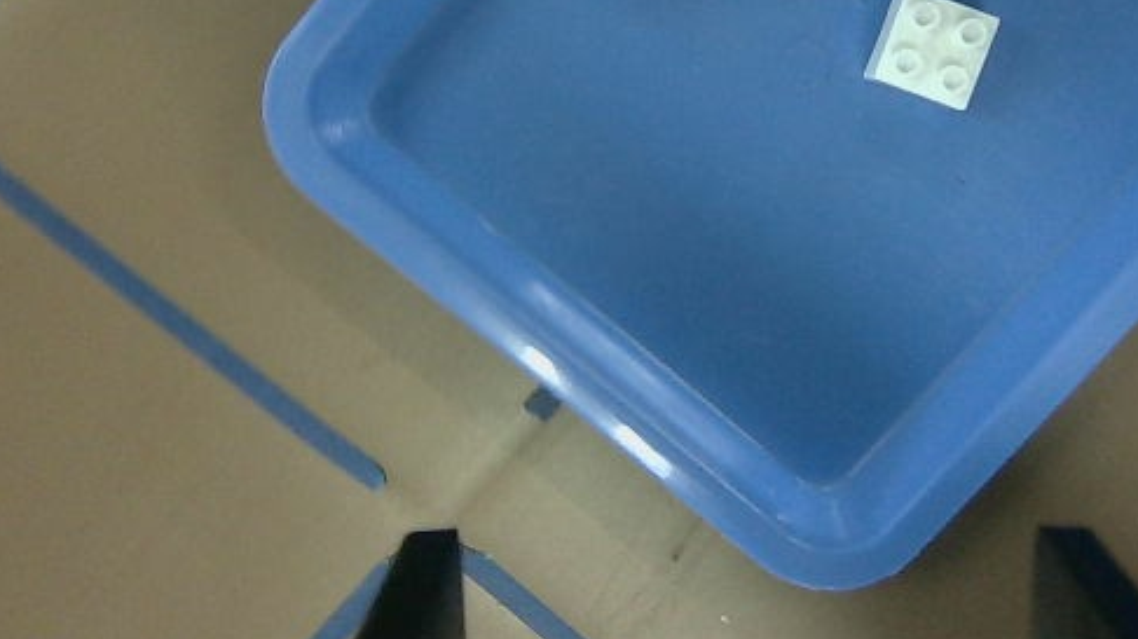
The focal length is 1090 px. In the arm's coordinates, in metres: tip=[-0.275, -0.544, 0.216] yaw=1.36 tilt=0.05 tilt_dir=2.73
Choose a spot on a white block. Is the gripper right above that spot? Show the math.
White block: at (933, 45)
Going straight down, the gripper lands at: (705, 291)
Offset right in the picture ≈ 0.073 m
Offset up in the picture ≈ 0.083 m
Picture right, in the arm's axes = (cos(yaw), sin(yaw)) = (cos(1.36), sin(1.36)) = (0.209, 0.978)
Picture up, in the arm's axes = (-sin(yaw), cos(yaw)) = (-0.978, 0.209)
Move = offset right · picture right + offset up · picture up = 0.073 · (0.209, 0.978) + 0.083 · (-0.978, 0.209) = (-0.066, 0.089) m
New position = tip + move = (-0.275, -0.544) + (-0.066, 0.089) = (-0.341, -0.455) m
Length of the move = √((-0.066)² + 0.089²) = 0.111 m
Lined up (within 0.02 m)? 0.111 ≥ 0.02, so no
